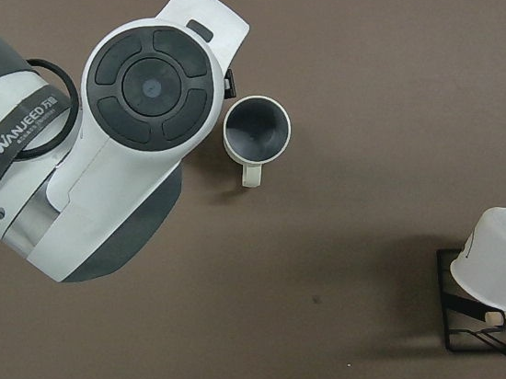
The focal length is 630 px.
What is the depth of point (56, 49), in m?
0.876
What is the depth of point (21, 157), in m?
0.363
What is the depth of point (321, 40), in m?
0.876
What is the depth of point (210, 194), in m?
0.845
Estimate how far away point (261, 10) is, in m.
0.877
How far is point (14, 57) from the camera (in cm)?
39.5
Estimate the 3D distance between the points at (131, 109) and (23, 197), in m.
0.088
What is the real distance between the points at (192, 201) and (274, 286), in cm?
15.6
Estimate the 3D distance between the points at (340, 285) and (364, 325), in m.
0.060
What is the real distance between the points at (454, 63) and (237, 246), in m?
0.392
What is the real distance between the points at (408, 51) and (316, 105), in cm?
14.9
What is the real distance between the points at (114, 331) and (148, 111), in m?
0.573
